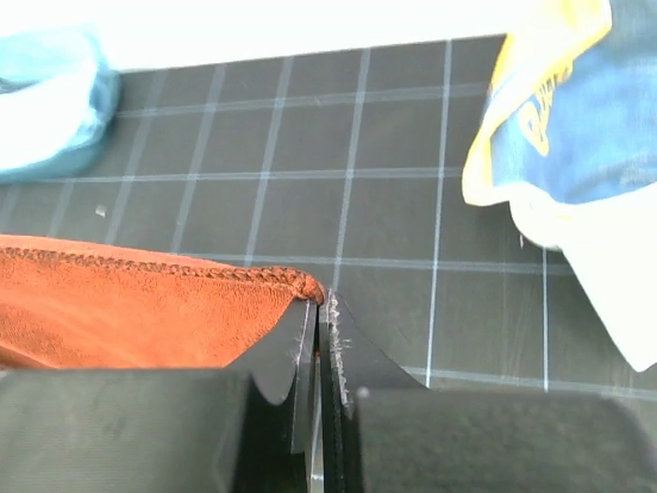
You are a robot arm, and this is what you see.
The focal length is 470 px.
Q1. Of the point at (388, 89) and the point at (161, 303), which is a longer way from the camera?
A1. Probably the point at (388, 89).

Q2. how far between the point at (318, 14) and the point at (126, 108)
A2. 32.0 centimeters

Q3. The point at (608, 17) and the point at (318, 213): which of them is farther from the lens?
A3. The point at (318, 213) is further away.

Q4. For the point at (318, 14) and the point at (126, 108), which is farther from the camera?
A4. Farther: the point at (126, 108)

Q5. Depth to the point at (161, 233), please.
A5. About 59.8 centimeters.

